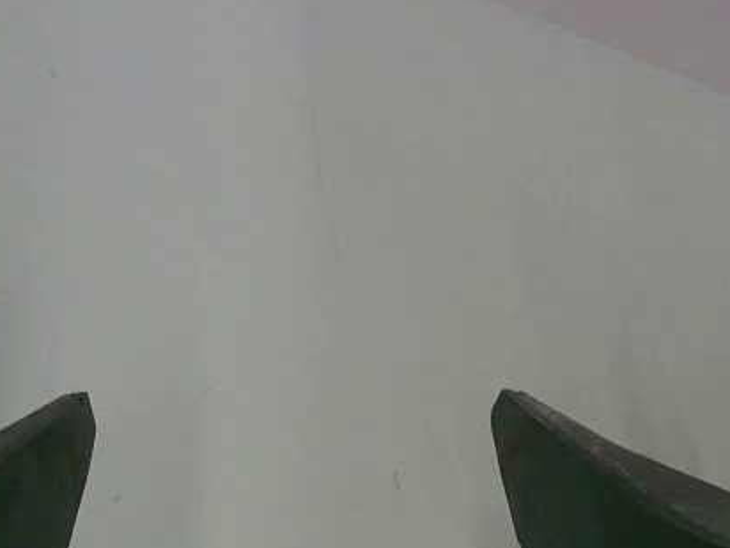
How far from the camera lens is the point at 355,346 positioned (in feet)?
1.342

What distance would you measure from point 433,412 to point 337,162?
179 millimetres

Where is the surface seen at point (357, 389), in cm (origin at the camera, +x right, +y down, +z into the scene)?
(-0.5, 6.6, 39.6)

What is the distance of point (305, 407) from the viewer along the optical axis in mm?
374

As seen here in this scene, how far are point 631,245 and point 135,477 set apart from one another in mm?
443

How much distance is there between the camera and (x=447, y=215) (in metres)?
0.502

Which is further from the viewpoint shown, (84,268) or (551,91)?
(551,91)

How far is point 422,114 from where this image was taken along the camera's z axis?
543 mm

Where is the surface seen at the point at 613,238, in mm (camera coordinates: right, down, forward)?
(200, -28, 583)

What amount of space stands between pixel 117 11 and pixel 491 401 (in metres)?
0.348

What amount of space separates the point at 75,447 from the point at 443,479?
29.3 cm

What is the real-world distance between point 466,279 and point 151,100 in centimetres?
23.7

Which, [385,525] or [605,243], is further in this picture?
[605,243]

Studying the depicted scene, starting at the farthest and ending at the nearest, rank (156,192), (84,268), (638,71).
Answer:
(638,71), (156,192), (84,268)

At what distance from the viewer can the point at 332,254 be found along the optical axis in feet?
1.426

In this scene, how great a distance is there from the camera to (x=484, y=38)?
2.075 feet

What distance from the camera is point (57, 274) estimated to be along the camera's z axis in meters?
0.341

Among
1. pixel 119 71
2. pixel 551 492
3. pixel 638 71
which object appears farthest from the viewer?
pixel 638 71

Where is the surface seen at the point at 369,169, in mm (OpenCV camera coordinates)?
(2, -72, 487)

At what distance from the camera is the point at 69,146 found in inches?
14.98

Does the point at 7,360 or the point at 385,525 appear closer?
the point at 7,360

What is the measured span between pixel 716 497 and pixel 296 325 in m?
0.315

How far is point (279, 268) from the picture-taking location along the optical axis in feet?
1.344
